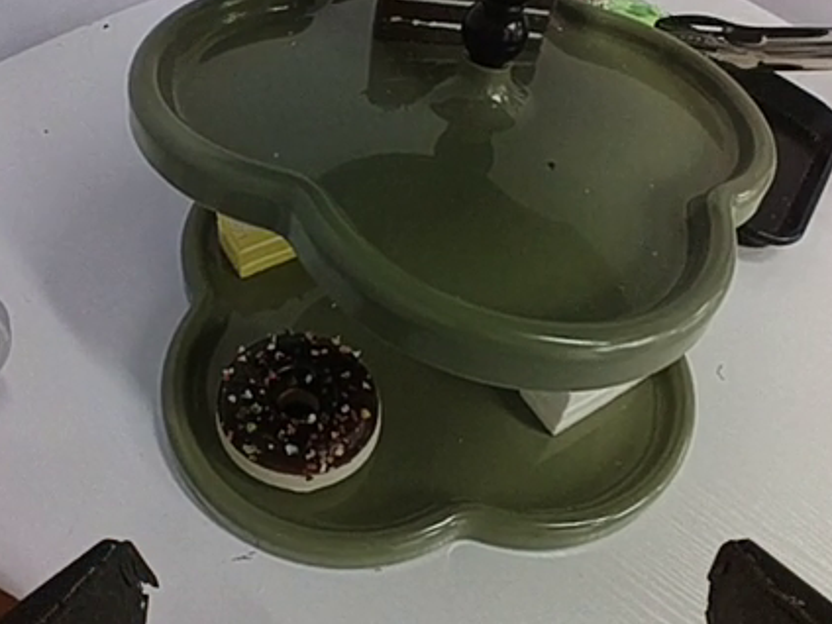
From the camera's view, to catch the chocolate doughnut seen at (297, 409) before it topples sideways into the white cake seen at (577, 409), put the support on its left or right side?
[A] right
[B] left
[A]
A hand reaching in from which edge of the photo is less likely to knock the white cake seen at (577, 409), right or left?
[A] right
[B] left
[B]
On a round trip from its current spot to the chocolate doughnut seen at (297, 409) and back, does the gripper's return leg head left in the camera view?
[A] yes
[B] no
[B]
